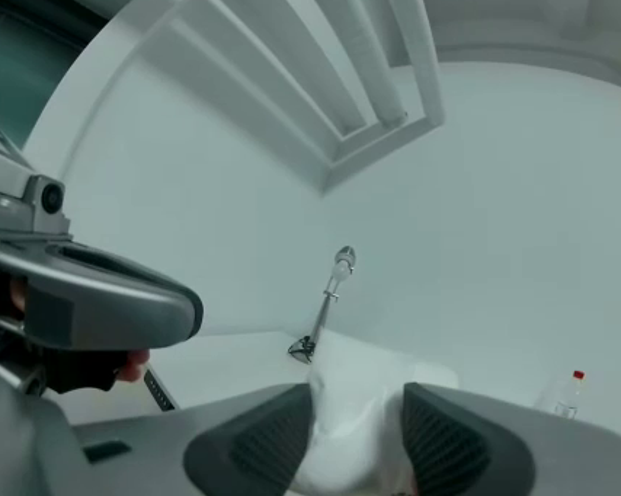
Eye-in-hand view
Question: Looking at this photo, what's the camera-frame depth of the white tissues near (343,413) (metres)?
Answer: Looks like 0.095 metres.

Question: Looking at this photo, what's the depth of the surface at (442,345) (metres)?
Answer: Looks like 0.606 metres.

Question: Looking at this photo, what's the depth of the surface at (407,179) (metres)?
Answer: Looks like 0.863 metres.

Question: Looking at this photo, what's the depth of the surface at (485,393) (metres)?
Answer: Looks like 0.474 metres.

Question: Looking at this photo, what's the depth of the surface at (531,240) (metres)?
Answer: Looks like 0.518 metres.

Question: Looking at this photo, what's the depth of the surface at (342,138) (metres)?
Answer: Looks like 1.158 metres.

